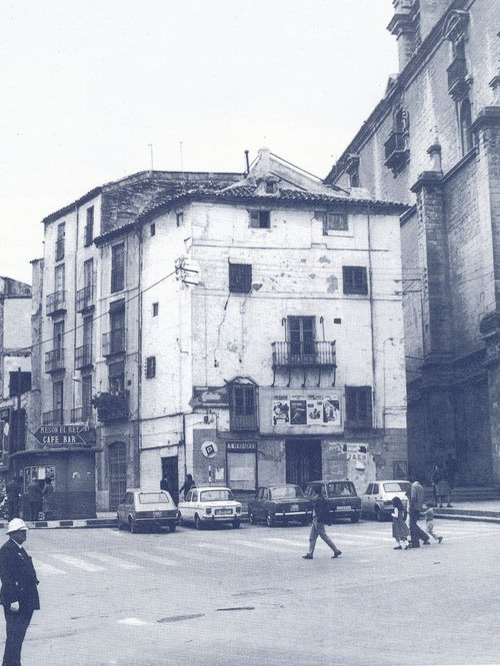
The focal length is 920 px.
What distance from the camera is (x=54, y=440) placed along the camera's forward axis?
115ft

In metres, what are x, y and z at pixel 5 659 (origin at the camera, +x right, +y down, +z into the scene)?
(-2.27, 3.04, 8.58)

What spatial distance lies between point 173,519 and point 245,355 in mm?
11118

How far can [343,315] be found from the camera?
1531 inches

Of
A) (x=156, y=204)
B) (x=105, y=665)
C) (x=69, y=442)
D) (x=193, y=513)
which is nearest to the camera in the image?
(x=105, y=665)

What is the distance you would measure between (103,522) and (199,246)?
39.8 feet

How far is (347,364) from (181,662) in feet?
97.6

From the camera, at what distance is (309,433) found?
3784 cm

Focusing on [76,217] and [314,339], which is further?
[76,217]

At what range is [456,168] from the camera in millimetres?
43469

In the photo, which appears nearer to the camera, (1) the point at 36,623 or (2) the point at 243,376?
(1) the point at 36,623

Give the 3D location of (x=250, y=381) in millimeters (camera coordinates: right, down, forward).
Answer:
(20, 2004, 37719)

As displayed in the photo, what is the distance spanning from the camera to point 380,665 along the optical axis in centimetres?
878

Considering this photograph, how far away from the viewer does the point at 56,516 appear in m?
34.5

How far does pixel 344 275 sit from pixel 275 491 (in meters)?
13.1

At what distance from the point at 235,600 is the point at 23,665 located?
177 inches

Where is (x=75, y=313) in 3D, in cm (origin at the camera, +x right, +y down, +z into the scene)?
(-889, -102, 4700)

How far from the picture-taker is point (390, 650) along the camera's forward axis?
9469 mm

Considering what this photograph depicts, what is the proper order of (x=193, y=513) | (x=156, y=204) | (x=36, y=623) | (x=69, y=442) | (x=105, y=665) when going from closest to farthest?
(x=105, y=665) < (x=36, y=623) < (x=193, y=513) < (x=69, y=442) < (x=156, y=204)

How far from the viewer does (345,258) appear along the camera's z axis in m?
39.5

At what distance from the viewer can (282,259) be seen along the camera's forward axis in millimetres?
38875

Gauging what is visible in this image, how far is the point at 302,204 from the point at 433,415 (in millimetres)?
12049

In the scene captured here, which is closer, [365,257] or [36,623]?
[36,623]
